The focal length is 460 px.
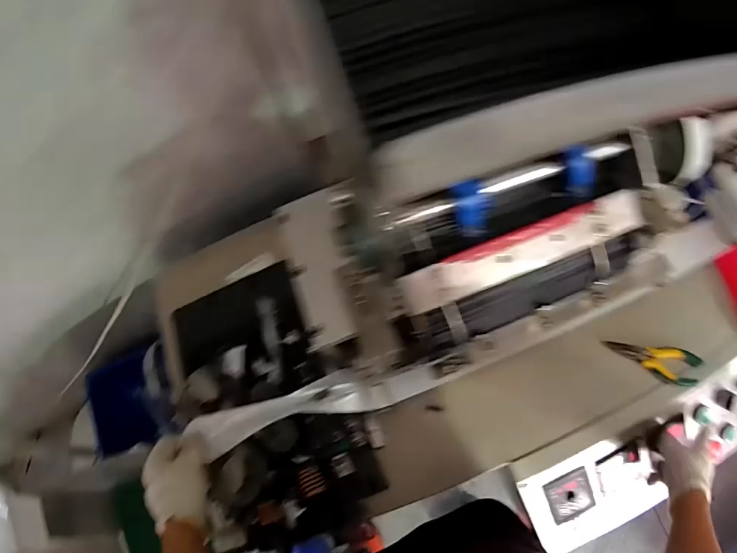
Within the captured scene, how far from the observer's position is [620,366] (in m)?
0.56

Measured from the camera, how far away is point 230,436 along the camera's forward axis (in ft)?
1.65

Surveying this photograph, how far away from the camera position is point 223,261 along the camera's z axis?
73.1 cm

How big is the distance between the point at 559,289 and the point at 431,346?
16.3 cm

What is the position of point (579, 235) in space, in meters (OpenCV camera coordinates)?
(0.209, -0.043, 0.422)

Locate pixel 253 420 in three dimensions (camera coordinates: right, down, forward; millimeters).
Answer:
(-142, 167, 516)

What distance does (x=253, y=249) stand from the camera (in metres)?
0.71

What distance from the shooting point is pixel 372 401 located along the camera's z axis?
1.868 ft

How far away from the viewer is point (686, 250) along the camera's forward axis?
0.54 m

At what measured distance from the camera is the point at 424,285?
0.41 meters

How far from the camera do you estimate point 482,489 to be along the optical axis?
40.20 inches

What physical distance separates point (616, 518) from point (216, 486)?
56.3 centimetres

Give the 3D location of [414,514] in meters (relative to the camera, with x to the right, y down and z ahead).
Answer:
(0.097, 0.615, 1.070)

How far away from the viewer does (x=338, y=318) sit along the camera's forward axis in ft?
1.71
